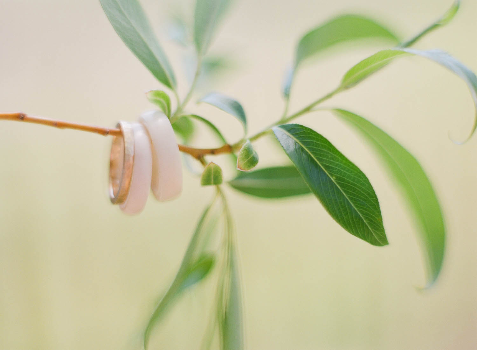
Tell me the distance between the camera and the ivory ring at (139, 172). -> 4.2 in
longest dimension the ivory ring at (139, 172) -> 0.8 in
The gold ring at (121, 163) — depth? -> 4.4 in
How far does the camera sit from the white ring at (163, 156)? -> 4.2 in
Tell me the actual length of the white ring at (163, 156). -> 0.8 in
